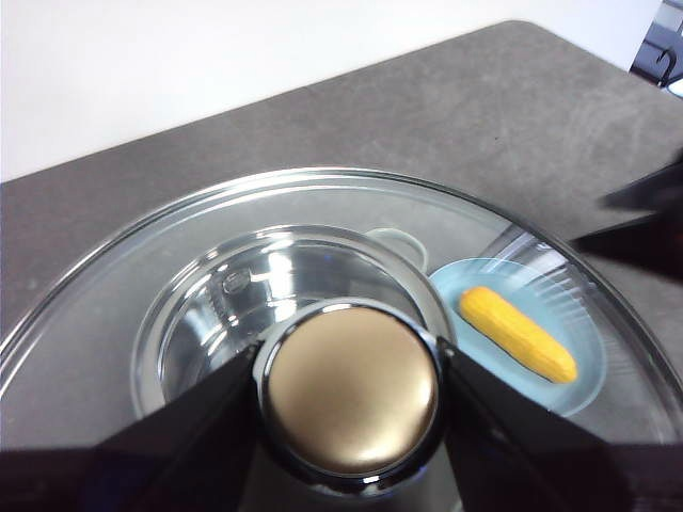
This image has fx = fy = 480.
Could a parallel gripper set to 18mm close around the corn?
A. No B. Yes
A. No
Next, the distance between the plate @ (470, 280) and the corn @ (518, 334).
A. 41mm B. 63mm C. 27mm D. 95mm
D. 95mm
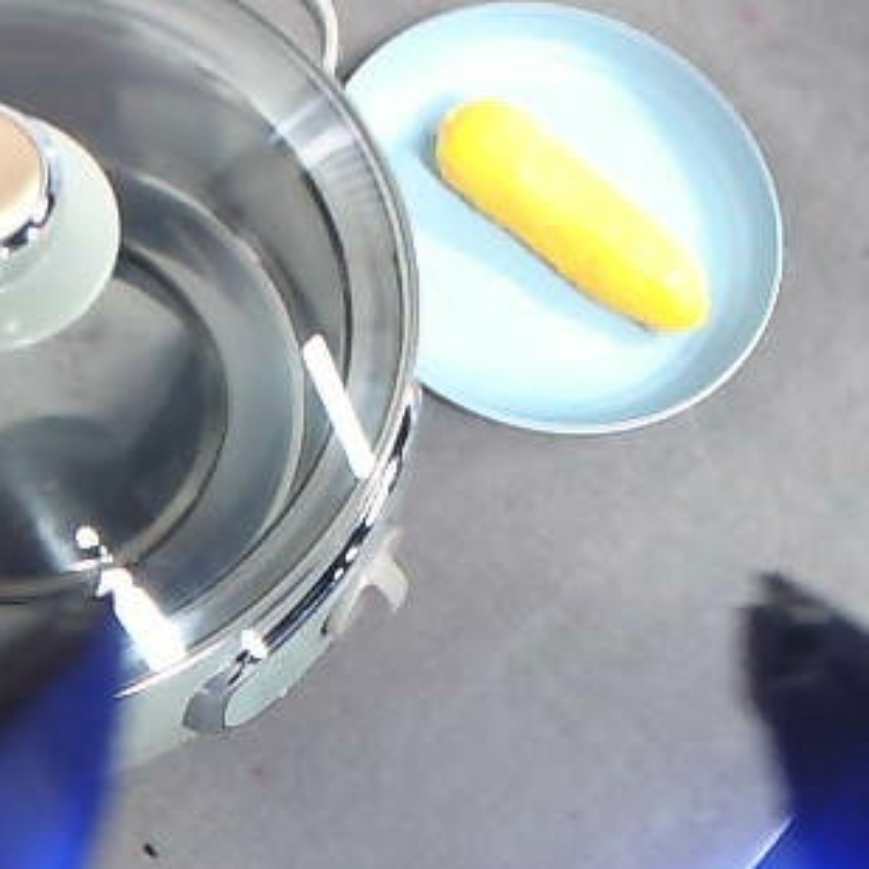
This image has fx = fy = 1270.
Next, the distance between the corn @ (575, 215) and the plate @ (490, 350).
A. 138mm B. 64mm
B. 64mm
